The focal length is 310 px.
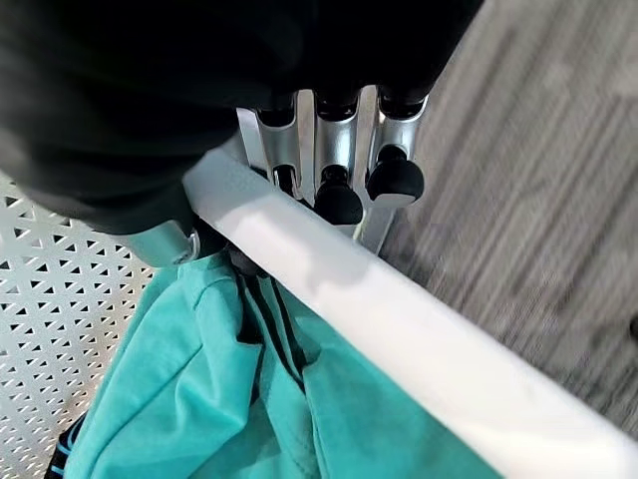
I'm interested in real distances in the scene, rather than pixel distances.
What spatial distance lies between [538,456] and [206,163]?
0.10 m

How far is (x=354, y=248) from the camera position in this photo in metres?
0.08

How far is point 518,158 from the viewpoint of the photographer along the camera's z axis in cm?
55.5

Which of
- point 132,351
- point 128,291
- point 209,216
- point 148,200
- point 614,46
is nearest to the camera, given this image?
point 148,200

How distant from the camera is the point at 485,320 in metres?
0.60

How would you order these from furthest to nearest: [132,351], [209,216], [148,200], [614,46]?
1. [614,46]
2. [132,351]
3. [209,216]
4. [148,200]

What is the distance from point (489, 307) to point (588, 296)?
0.14 m

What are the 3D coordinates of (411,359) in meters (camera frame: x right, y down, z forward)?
(0.025, 0.025, 0.075)

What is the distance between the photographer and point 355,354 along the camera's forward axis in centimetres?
11.3

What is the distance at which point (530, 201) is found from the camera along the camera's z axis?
549 millimetres

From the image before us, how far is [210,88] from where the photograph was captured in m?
0.05

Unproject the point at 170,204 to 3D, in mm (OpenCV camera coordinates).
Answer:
(-32, -12, 75)

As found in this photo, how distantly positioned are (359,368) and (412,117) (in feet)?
0.31

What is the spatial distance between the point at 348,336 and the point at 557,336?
645mm

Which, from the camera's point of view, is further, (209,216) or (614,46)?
(614,46)

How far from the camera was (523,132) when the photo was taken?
0.55 m

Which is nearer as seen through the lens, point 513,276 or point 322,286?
point 322,286

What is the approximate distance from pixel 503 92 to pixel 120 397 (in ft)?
2.31

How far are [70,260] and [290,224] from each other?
30.3cm

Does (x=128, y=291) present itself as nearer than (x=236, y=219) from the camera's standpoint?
No

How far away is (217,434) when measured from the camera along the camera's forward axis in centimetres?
10.5

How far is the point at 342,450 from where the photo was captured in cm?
9.8

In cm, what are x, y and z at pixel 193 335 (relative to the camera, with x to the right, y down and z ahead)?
(-4.2, 3.2, 12.1)
